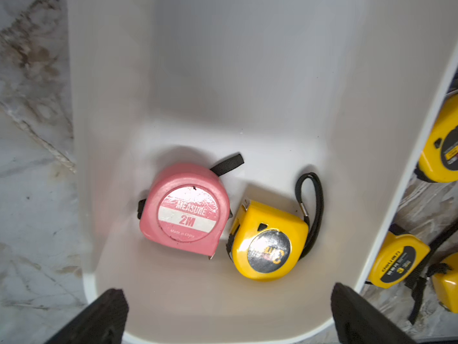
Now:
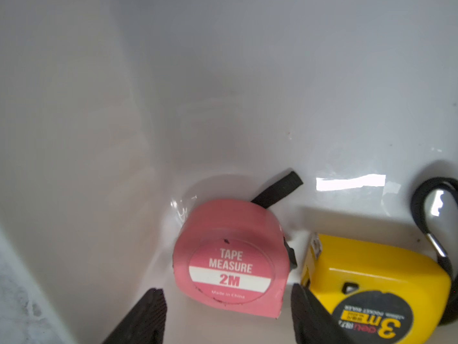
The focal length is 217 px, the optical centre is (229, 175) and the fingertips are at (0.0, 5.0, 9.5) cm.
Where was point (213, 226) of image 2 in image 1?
[186, 176]
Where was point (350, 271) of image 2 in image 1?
[264, 216]
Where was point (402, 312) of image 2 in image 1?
[286, 246]
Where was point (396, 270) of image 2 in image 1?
[286, 219]
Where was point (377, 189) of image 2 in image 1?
[280, 175]
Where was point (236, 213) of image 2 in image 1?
[201, 171]
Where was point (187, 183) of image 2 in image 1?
[163, 142]
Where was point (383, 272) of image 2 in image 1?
[280, 219]
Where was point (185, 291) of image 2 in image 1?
[148, 231]
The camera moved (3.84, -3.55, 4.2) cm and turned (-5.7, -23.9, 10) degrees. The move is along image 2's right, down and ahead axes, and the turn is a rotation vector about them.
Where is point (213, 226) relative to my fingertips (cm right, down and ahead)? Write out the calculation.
In image 1: (186, 176)
Lens distortion: small
With the camera's turn undone = (186, 176) rotated by (5.7, 23.9, -10) degrees = (276, 154)
Disparity in y = 154 - 226 = -72 px
Pixels from centre = 154 - 175 = -21 px
Depth = (focal length * move down - pixels from centre * move ahead) / disparity = (217 * (-3.55) - (-21) * 4.2) / (-72) = (-770.35 - (-88.2)) / (-72) = -682.15 / (-72) = 9.5 cm
Right of the camera = (x - centre x) * depth / focal length = (213 - 229) * 9.5 / 217 = -0.7 cm
Down from the camera = (y - centre y) * depth / focal length = (226 - 175) * 9.5 / 217 = 2.2 cm
From the fingertips = (right, down, depth) - fingertips = (-0.7, 2.2, 9.5) - (0.0, 5.0, 9.5) = (-0.7, -2.8, 0.0) cm
Would closing now pinch that exact spot? no
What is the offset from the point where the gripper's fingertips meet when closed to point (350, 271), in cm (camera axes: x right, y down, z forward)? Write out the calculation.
In image 1: (264, 216)
Lens distortion: small
With the camera's turn undone = (264, 216) rotated by (5.7, 23.9, -10) degrees = (375, 183)
Disparity in y = 183 - 271 = -88 px
Pixels from centre = 183 - 175 = 8 px
Depth = (focal length * move down - pixels from centre * move ahead) / disparity = (217 * (-3.55) - 8 * 4.2) / (-88) = (-770.35 - 33.6) / (-88) = -803.95 / (-88) = 9.1 cm
Right of the camera: about 5.1 cm
Down from the camera: about 3.8 cm
From the fingertips = (right, down, depth) - fingertips = (5.1, 3.8, 9.1) - (0.0, 5.0, 9.5) = (5.1, -1.2, -0.4) cm
Would closing now pinch that exact spot? no
